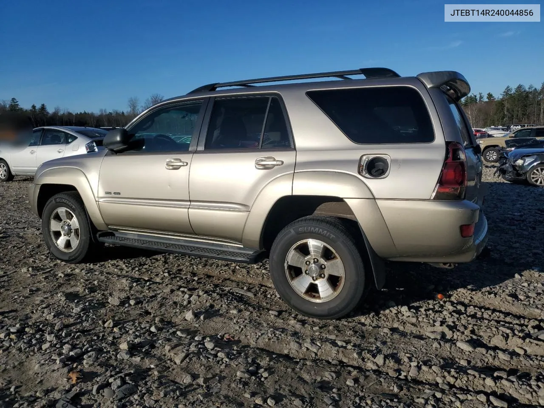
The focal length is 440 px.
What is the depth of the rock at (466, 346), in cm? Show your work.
Edges: (456, 342), (473, 350)
Actual span: about 13.5 cm
Span in pixels = sqrt((473 - 456)^2 + (350 - 342)^2) = 19 px
Depth = focal length * actual span / span in pixels = 440 * 13.5 / 19 = 312.6 cm
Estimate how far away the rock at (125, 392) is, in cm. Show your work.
Edges: (114, 397), (136, 387)
Actual span: about 14.3 cm
Span in pixels = sqrt((136 - 114)^2 + (397 - 387)^2) = 24 px
Depth = focal length * actual span / span in pixels = 440 * 14.3 / 24 = 262.2 cm
